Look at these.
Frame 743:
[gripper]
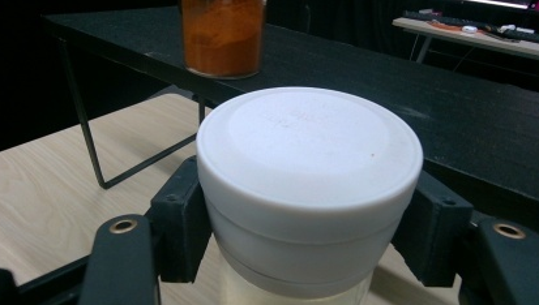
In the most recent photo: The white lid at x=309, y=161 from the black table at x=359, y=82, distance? ~17.5 cm.
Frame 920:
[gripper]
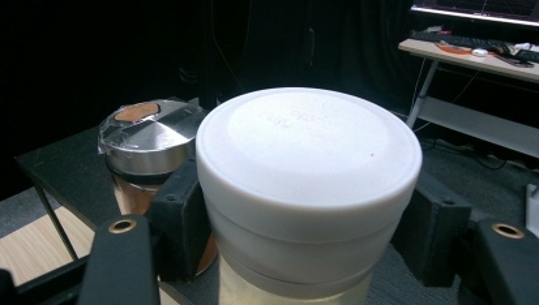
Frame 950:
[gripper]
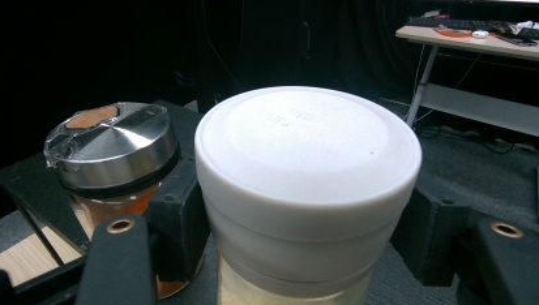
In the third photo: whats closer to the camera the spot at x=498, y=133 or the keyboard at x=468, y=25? The keyboard at x=468, y=25.
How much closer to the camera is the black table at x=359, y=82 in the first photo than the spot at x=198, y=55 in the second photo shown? 138.8 cm.
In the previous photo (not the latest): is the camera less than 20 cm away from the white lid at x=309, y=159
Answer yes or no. Yes.
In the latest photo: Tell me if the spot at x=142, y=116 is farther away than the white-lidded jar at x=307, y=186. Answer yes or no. Yes.
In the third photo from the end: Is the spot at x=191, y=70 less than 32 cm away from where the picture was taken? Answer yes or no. Yes.
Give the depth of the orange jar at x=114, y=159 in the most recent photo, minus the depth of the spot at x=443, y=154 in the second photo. -195.8 cm.
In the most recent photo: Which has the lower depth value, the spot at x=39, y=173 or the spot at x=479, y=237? The spot at x=479, y=237.
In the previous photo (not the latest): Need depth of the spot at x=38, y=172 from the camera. ~26.2 cm.
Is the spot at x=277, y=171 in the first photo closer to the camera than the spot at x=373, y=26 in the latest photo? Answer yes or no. Yes.
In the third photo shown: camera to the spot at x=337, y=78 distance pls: ~229.9 cm.
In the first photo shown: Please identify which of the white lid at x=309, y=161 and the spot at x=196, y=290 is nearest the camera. The white lid at x=309, y=161.
